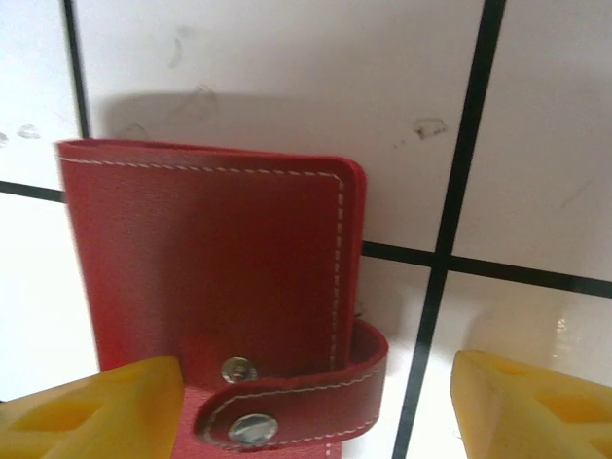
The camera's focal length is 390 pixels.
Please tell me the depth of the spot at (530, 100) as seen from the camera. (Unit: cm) 7.6 cm
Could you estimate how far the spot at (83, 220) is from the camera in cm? 9.4 cm
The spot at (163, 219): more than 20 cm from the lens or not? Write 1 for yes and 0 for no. 0
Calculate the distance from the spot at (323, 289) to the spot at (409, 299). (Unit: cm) 2.6 cm
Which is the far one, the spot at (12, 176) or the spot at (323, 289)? the spot at (12, 176)
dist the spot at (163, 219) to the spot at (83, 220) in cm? 2.4 cm
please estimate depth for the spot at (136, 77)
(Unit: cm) 9.8 cm
